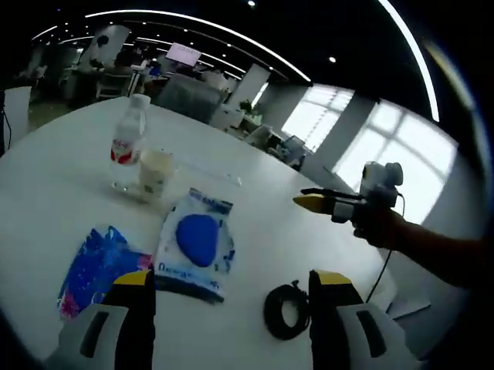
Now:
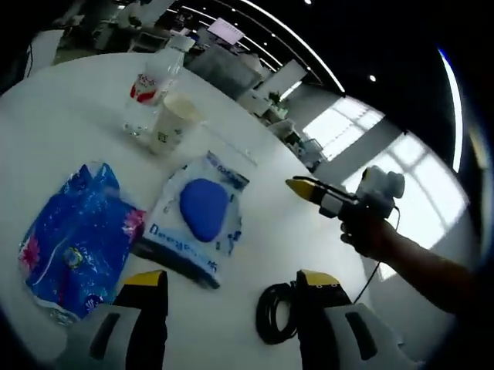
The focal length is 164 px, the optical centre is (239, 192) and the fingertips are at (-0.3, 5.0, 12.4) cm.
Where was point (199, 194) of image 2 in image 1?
[191, 228]
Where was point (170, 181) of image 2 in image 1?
[164, 224]
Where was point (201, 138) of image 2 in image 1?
[182, 175]
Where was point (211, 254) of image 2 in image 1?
[211, 275]
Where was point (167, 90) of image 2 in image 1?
[140, 148]
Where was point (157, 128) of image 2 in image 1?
[142, 182]
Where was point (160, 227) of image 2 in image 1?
[166, 263]
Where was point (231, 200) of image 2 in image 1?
[221, 225]
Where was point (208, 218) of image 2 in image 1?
[203, 246]
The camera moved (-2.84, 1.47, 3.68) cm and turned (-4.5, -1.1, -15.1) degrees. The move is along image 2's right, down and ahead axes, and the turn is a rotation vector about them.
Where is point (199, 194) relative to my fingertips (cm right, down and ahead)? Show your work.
Match in image 1: (191, 228)
Lens distortion: too large to triangulate
Depth ≈ 21.9 cm
Right of the camera ≈ -5.5 cm
Down from the camera ≈ 0.2 cm
Offset = (right, down, depth) - fingertips = (-5.5, 0.2, 21.9) - (-0.3, 5.0, 12.4) = (-5.2, -4.8, 9.5) cm
Between the fingers? no
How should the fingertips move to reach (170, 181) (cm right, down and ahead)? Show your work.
Match in image 1: (164, 224)
Lens distortion: too large to triangulate
Depth ≈ 20.4 cm
Right of the camera ≈ -9.2 cm
Down from the camera ≈ -1.5 cm
Offset = (right, down, depth) - fingertips = (-9.2, -1.5, 20.4) - (-0.3, 5.0, 12.4) = (-8.9, -6.5, 8.0) cm
Between the fingers? no
